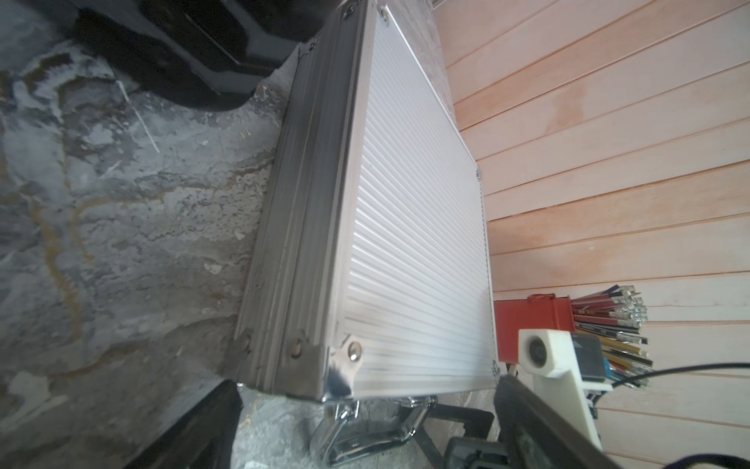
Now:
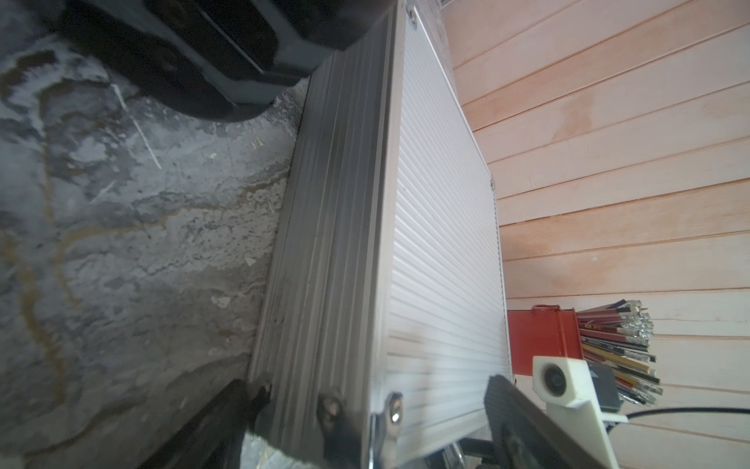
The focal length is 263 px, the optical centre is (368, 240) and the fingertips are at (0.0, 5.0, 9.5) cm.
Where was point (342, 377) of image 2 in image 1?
[307, 320]
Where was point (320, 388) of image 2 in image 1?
[289, 332]
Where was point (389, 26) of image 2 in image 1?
[359, 23]
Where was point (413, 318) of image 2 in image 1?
[378, 279]
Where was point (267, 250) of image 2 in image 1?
[255, 227]
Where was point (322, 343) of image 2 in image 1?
[296, 297]
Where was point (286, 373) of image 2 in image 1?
[263, 325]
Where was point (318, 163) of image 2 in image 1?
[297, 148]
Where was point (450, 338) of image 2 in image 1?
[420, 305]
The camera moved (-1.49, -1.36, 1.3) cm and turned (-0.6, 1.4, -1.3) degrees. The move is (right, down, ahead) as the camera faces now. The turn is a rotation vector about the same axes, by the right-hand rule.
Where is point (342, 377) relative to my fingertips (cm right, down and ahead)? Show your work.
Same point in image 1: (307, 320)
Lens distortion: small
Without the rotation = (307, 320) rotated by (0.6, -1.4, 1.3) degrees = (299, 316)
Parallax in y = 316 - 377 = -61 px
Pixels from centre = 316 - 240 = 76 px
Depth = (focal length * move down - pixels from centre * move ahead) / parallax = (263 * (-1.36) - 76 * 1.3) / (-61) = (-357.68 - 98.8) / (-61) = -456.48 / (-61) = 7.5 cm
Right of the camera ≈ -0.7 cm
Down from the camera ≈ 3.6 cm
From the fingertips = (right, down, depth) - fingertips = (-0.7, 3.6, 7.5) - (0.0, 5.0, 9.5) = (-0.7, -1.4, -2.0) cm
Is that point where the fingertips would close? no
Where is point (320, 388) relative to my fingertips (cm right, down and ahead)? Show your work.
Same point in image 1: (289, 332)
Lens distortion: small
Without the rotation = (289, 332) rotated by (0.6, -1.4, 1.3) degrees = (280, 328)
Parallax in y = 328 - 388 = -60 px
Pixels from centre = 328 - 240 = 88 px
Depth = (focal length * move down - pixels from centre * move ahead) / parallax = (263 * (-1.36) - 88 * 1.3) / (-60) = (-357.68 - 114.4) / (-60) = -472.08 / (-60) = 7.9 cm
Right of the camera ≈ -1.4 cm
Down from the camera ≈ 4.1 cm
From the fingertips = (right, down, depth) - fingertips = (-1.4, 4.1, 7.9) - (0.0, 5.0, 9.5) = (-1.4, -0.9, -1.6) cm
Is that point where the fingertips would close? maybe
